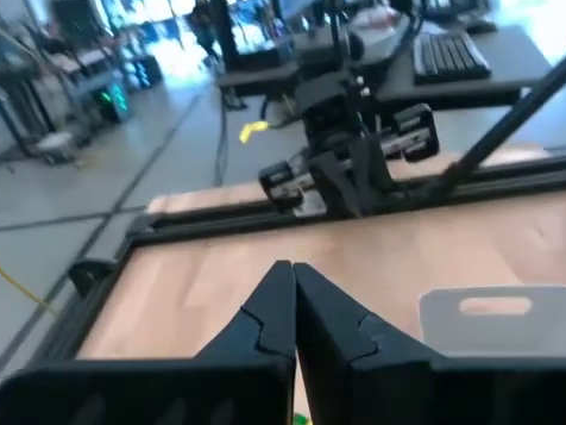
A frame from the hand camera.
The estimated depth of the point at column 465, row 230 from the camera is 53.3 centimeters.
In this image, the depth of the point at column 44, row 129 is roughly 404.5 centimeters.
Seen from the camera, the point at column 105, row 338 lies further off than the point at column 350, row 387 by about 41.4 centimeters.
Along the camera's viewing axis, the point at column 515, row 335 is 36.5 centimeters out.
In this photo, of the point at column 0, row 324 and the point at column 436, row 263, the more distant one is the point at column 0, row 324.
